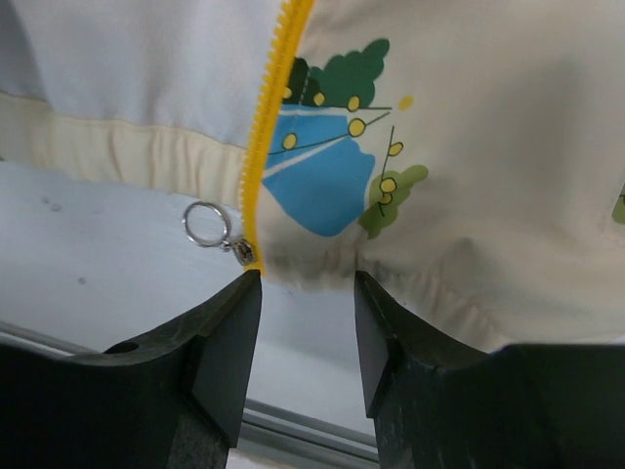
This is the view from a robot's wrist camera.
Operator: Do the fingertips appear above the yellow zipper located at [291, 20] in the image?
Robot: No.
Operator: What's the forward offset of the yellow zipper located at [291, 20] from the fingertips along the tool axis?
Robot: That'd be 1.5 inches.
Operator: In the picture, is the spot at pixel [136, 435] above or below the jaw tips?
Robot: In the picture, the spot at pixel [136, 435] is below the jaw tips.
